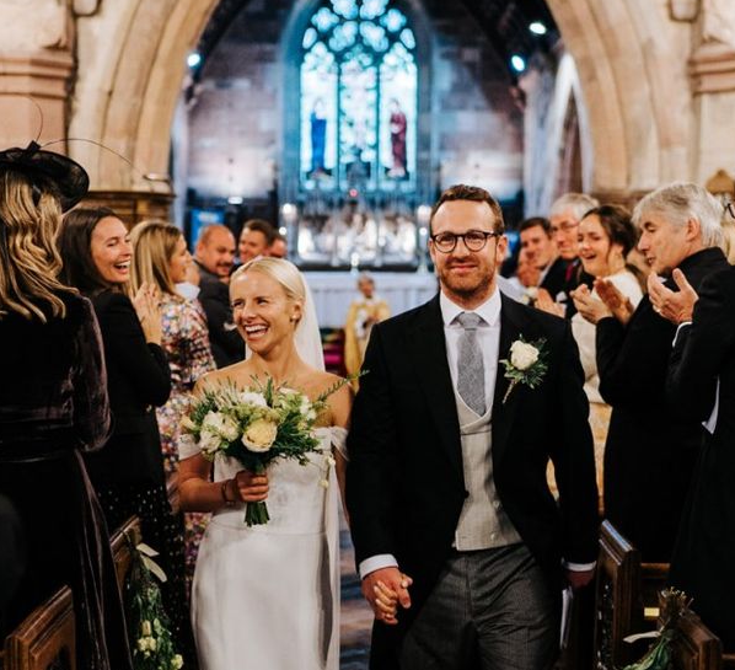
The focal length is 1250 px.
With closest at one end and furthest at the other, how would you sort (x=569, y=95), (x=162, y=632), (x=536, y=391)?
(x=536, y=391) → (x=162, y=632) → (x=569, y=95)

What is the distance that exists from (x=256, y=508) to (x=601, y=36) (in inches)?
279

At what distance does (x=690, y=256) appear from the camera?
359cm

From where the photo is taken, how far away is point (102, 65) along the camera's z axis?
29.5 feet

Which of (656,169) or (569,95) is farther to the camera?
(569,95)

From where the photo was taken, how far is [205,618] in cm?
336

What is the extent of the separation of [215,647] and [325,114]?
18520 millimetres

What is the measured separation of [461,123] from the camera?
21.0 m

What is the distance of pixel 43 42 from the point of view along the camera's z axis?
8.54m

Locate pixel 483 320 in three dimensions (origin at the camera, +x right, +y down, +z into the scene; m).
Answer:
(0.28, -0.04, 3.04)

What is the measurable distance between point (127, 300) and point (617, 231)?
6.07 ft

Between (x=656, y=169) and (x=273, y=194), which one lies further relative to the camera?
(x=273, y=194)

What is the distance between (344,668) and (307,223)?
15.3 m

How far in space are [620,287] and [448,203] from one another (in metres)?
1.79

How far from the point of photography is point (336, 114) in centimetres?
2133

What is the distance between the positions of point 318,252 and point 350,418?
55.9ft

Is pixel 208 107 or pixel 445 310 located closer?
pixel 445 310

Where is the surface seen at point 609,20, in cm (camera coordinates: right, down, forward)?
(179, -233, 934)

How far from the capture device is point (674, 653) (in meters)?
2.61

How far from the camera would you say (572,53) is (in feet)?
32.3

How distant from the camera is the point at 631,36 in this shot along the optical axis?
30.5ft

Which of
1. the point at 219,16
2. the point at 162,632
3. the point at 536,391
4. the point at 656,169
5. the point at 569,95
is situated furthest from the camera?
the point at 219,16

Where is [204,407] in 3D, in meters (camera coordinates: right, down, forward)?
(-0.41, 0.18, 3.19)
